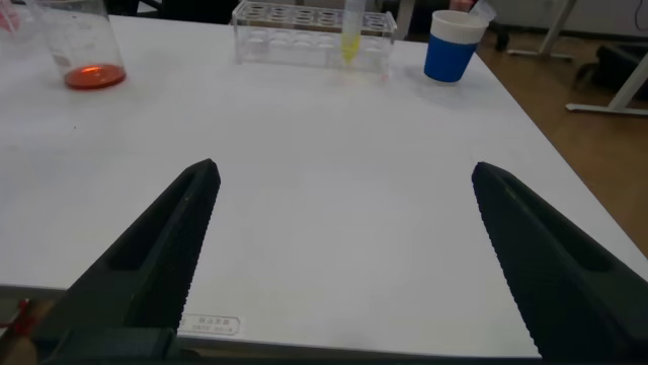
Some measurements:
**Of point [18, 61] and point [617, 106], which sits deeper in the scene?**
Given point [18, 61] and point [617, 106], the farther one from the lens is point [617, 106].

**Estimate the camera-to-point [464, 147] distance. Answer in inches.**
Seen from the camera, point [464, 147] lies at a depth of 15.1 inches.

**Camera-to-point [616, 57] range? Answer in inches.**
Point [616, 57] sits 86.2 inches from the camera.

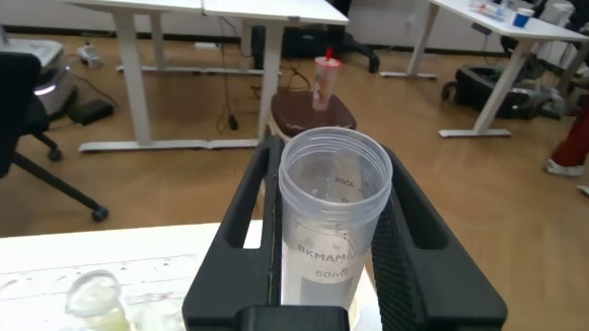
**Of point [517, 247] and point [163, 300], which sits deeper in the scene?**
Given point [517, 247] and point [163, 300], the farther one from the lens is point [517, 247].

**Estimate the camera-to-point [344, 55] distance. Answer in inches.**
Seen from the camera, point [344, 55] lies at a depth of 119.7 inches.

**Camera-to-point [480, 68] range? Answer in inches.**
Point [480, 68] sits 100.6 inches from the camera.

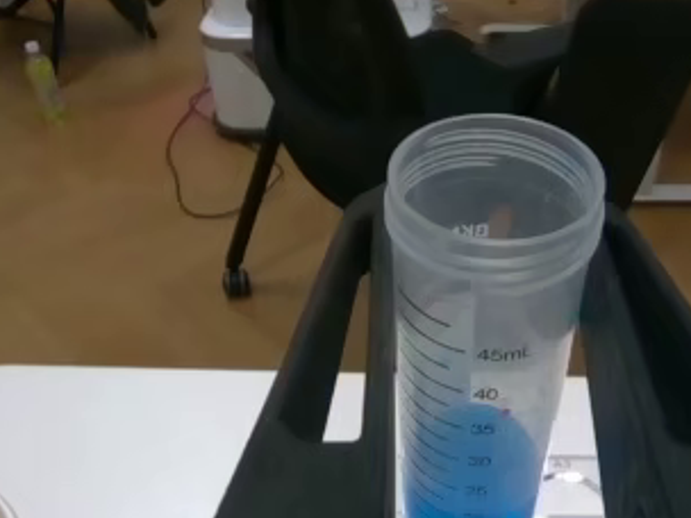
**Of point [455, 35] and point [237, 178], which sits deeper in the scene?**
Given point [455, 35] and point [237, 178], the farther one from the lens is point [237, 178].

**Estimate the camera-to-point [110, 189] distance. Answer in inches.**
Seen from the camera, point [110, 189] lies at a depth of 70.6 inches.

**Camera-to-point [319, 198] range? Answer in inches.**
Point [319, 198] sits 67.8 inches from the camera.

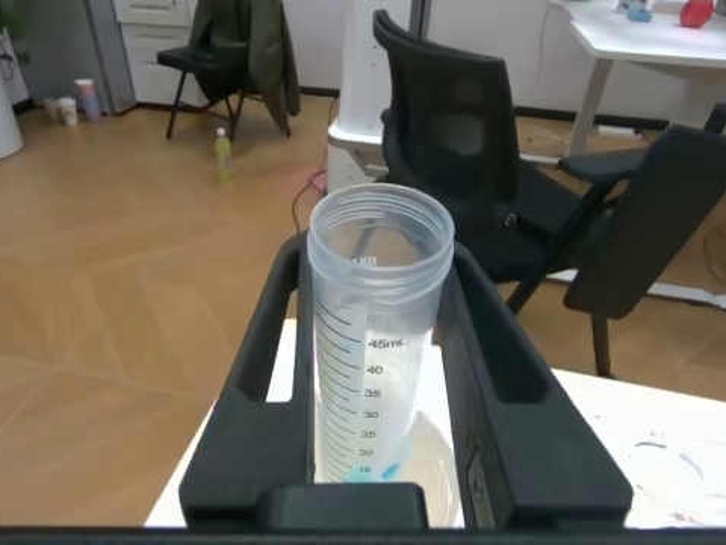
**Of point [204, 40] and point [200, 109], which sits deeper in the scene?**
Given point [204, 40] and point [200, 109], the farther one from the lens is point [200, 109].

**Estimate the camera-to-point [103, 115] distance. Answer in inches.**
Seen from the camera, point [103, 115] lies at a depth of 101.4 inches.

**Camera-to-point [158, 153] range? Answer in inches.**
Point [158, 153] sits 88.0 inches from the camera.

